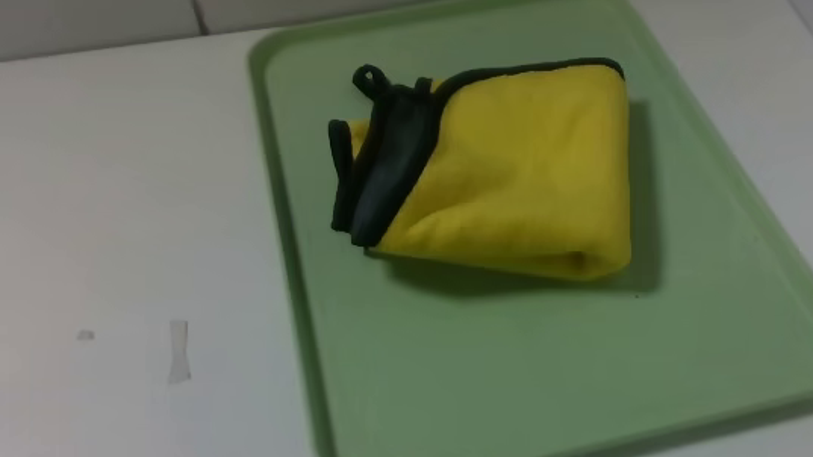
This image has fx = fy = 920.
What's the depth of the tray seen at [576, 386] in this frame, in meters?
0.459 meters or so.
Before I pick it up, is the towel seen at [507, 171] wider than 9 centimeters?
Yes.
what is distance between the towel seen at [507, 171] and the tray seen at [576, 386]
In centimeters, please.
Roughly 12.7 centimeters in a straight line.
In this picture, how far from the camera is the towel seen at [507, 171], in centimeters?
Depth: 50.3 centimeters.
